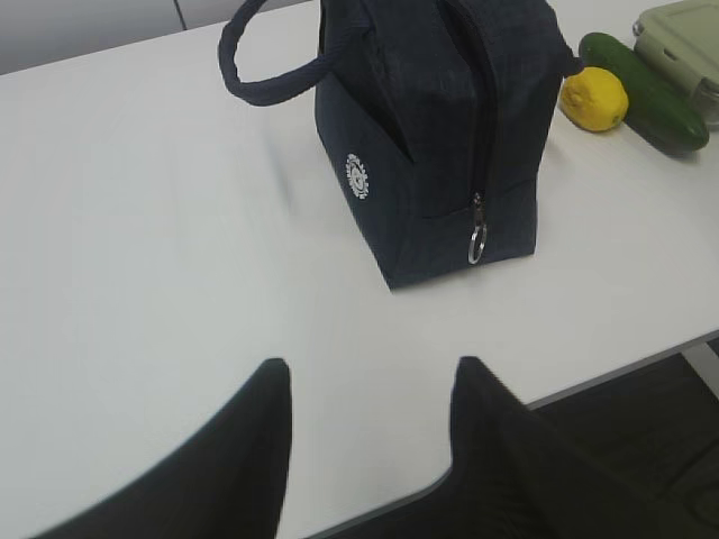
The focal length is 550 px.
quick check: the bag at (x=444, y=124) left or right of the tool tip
Right.
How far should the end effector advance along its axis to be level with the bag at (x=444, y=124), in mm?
217 millimeters.
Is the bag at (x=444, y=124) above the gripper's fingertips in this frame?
Yes.
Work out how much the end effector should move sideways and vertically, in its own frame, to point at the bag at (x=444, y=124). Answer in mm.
Right: 44 millimeters; up: 28 millimeters.
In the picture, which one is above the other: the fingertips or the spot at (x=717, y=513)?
The fingertips.
